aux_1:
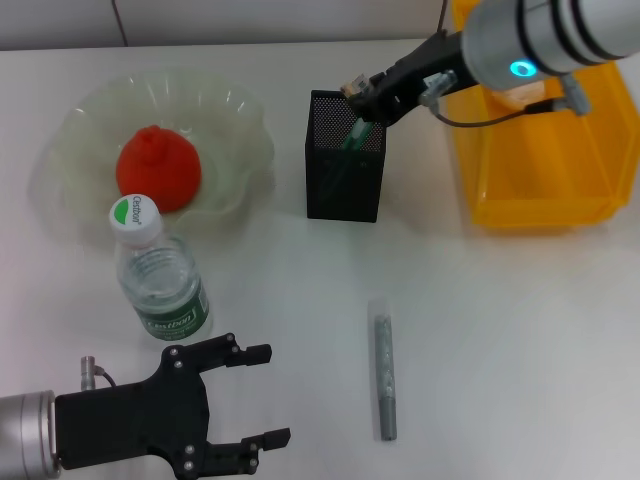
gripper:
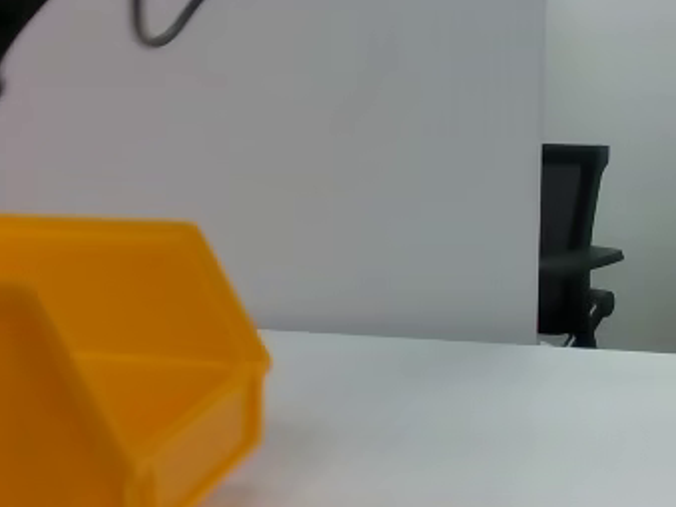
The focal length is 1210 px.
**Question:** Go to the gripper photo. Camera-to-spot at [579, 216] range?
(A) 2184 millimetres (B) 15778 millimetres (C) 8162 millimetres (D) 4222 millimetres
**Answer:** A

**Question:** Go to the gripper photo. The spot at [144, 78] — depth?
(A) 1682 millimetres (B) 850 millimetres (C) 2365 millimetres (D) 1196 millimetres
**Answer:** B

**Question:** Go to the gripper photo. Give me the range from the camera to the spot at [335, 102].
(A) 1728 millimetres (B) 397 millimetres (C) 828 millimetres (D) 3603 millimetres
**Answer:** C

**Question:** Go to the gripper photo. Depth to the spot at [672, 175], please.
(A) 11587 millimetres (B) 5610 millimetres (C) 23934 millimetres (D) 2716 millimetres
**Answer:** D

